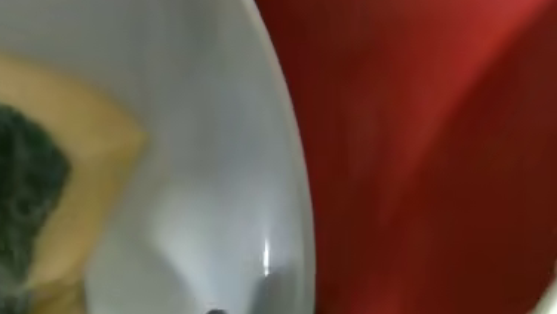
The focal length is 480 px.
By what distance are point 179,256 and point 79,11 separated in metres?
0.055

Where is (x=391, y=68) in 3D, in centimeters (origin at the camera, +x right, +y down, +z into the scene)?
(2.1, -1.6, 8.8)

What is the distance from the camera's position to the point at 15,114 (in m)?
0.075

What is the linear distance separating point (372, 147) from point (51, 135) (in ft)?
0.184

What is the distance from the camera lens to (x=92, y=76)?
3.88 inches

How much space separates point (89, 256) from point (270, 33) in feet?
0.201

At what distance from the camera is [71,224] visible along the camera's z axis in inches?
3.36

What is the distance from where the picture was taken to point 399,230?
0.092m

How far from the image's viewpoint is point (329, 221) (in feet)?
0.312

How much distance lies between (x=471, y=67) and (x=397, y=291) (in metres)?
0.044

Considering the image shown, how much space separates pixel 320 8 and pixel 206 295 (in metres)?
0.062

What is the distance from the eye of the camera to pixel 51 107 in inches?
3.20

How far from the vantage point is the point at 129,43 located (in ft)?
0.314

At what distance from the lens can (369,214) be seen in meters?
0.093

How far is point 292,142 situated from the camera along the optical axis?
91 millimetres

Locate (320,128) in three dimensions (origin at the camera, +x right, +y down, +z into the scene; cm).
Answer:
(0.8, -0.6, 9.3)

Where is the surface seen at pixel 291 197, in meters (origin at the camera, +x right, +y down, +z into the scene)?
(0.002, 0.008, 0.092)

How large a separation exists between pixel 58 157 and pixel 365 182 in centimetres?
5.5
